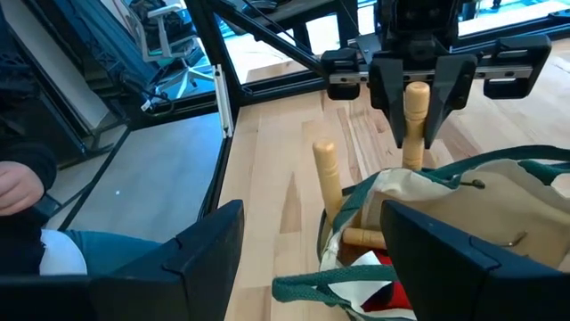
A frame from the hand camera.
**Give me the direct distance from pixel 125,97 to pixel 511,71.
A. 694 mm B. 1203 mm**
A

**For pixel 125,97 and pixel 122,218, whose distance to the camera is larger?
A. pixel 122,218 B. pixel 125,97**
A

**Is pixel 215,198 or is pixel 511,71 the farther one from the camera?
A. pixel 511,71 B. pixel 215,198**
B

